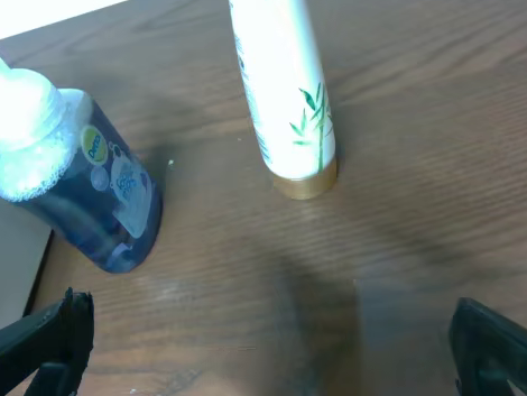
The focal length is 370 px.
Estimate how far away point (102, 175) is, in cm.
20.9
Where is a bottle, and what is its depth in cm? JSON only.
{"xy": [279, 64], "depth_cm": 17.2}
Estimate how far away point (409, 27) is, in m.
0.342
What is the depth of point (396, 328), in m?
0.191
